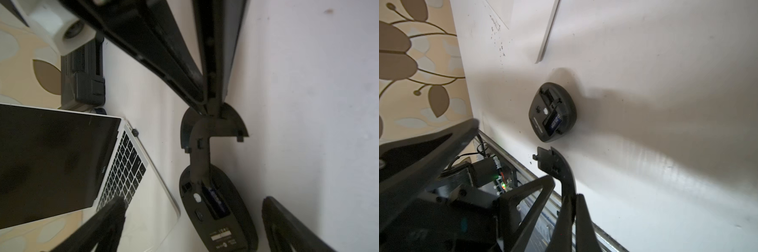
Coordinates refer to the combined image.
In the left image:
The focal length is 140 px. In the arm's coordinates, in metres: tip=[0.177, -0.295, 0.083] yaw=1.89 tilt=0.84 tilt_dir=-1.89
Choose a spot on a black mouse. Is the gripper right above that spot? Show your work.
Black mouse: pixel (214, 206)
Where the gripper would land: (241, 174)
Error right in the image ≈ -0.014 m
Error up in the image ≈ -0.025 m
Image right, in the arm's axes = (cos(yaw), sin(yaw)) = (cos(1.89), sin(1.89)) = (-0.314, 0.949)
Image up, in the arm's axes = (-sin(yaw), cos(yaw)) = (-0.949, -0.314)
Move = error right × image right + error up × image up = -0.014 × (-0.314, 0.949) + (-0.025) × (-0.949, -0.314) = (0.028, -0.005) m
Goal = tip + move = (0.177, -0.295) + (0.028, -0.005) = (0.205, -0.300) m
Length of the move = √(0.028² + (-0.005)²) = 0.028 m
Lined up (within 0.02 m)? 0.028 ≥ 0.02, so no
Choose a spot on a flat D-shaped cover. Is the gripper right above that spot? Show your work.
Flat D-shaped cover: pixel (214, 127)
Where the gripper would land: (241, 174)
Error right in the image ≈ 0.004 m
Error up in the image ≈ 0.046 m
Image right, in the arm's axes = (cos(yaw), sin(yaw)) = (cos(1.89), sin(1.89)) = (-0.314, 0.949)
Image up, in the arm's axes = (-sin(yaw), cos(yaw)) = (-0.949, -0.314)
Move = error right × image right + error up × image up = 0.004 × (-0.314, 0.949) + 0.046 × (-0.949, -0.314) = (-0.045, -0.011) m
Goal = tip + move = (0.177, -0.295) + (-0.045, -0.011) = (0.132, -0.306) m
Length of the move = √((-0.045)² + (-0.011)²) = 0.046 m
Lined up (within 0.02 m)? 0.046 ≥ 0.02, so no
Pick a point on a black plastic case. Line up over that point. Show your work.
Black plastic case: pixel (82, 83)
Where the gripper would land: (241, 174)
Error right in the image ≈ -0.360 m
Error up in the image ≈ 0.134 m
Image right, in the arm's axes = (cos(yaw), sin(yaw)) = (cos(1.89), sin(1.89)) = (-0.314, 0.949)
Image up, in the arm's axes = (-sin(yaw), cos(yaw)) = (-0.949, -0.314)
Move = error right × image right + error up × image up = -0.360 × (-0.314, 0.949) + 0.134 × (-0.949, -0.314) = (-0.014, -0.384) m
Goal = tip + move = (0.177, -0.295) + (-0.014, -0.384) = (0.163, -0.679) m
Length of the move = √((-0.014)² + (-0.384)²) = 0.384 m
Already lined up (within 0.02 m)? 0.384 ≥ 0.02, so no
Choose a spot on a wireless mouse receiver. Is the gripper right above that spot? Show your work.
Wireless mouse receiver: pixel (135, 131)
Where the gripper would land: (241, 174)
Error right in the image ≈ -0.197 m
Error up in the image ≈ 0.031 m
Image right, in the arm's axes = (cos(yaw), sin(yaw)) = (cos(1.89), sin(1.89)) = (-0.314, 0.949)
Image up, in the arm's axes = (-sin(yaw), cos(yaw)) = (-0.949, -0.314)
Move = error right × image right + error up × image up = -0.197 × (-0.314, 0.949) + 0.031 × (-0.949, -0.314) = (0.032, -0.197) m
Goal = tip + move = (0.177, -0.295) + (0.032, -0.197) = (0.209, -0.492) m
Length of the move = √(0.032² + (-0.197)²) = 0.200 m
Lined up (within 0.02 m)? 0.200 ≥ 0.02, so no
